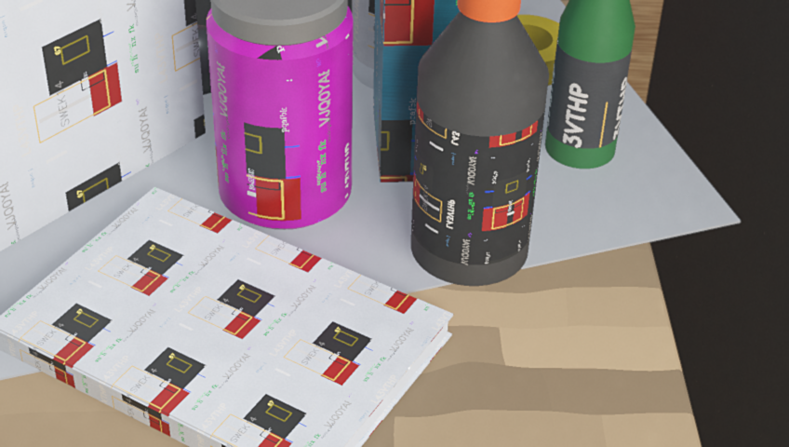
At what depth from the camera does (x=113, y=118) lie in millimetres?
759

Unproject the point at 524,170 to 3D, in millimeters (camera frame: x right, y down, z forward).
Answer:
(65, -26, 690)

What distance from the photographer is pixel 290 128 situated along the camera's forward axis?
27.91 inches

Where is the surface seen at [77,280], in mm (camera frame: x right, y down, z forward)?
(-161, 29, 702)

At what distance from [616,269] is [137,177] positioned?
0.907ft

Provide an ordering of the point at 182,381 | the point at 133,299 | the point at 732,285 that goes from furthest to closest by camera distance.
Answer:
1. the point at 732,285
2. the point at 133,299
3. the point at 182,381

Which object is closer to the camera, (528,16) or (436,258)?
(436,258)

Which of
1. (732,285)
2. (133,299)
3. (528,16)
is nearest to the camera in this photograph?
(133,299)

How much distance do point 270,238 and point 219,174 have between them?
54mm

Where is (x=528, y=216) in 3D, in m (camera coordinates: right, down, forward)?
(0.070, -0.004, 0.718)

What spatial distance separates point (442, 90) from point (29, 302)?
231 millimetres

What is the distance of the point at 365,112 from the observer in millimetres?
847

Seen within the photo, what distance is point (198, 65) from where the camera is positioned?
0.79m

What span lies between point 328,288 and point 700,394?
941mm

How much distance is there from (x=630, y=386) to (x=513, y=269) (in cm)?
9.4

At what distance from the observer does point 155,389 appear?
0.65m

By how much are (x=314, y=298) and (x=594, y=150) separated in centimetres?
20.4

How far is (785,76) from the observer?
125.2 cm

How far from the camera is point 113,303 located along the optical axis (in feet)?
2.26

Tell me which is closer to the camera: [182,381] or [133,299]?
[182,381]

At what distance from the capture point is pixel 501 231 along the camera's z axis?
2.322ft

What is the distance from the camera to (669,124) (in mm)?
1704

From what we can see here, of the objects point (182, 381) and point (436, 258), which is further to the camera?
point (436, 258)
